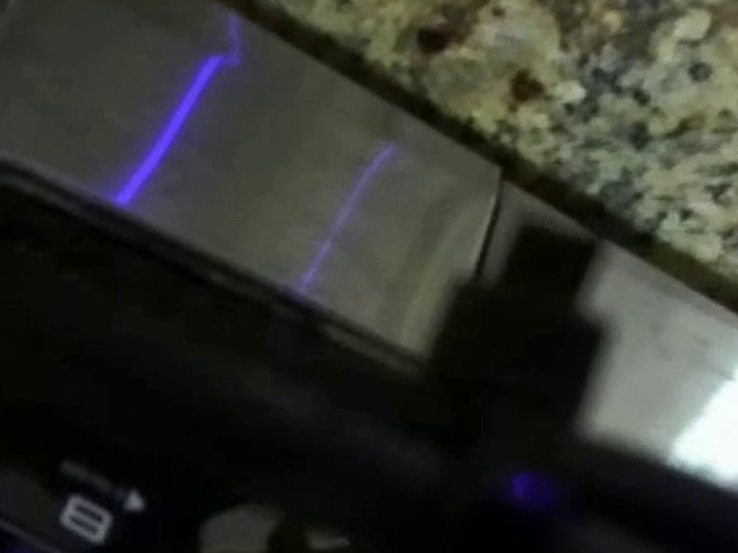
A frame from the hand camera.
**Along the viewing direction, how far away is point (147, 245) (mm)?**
174mm

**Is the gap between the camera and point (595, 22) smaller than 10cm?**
no

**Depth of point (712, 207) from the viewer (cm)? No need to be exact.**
26cm

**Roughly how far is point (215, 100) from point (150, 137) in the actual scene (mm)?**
14mm

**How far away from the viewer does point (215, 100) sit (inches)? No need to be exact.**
8in

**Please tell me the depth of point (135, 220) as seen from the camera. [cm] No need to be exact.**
18cm

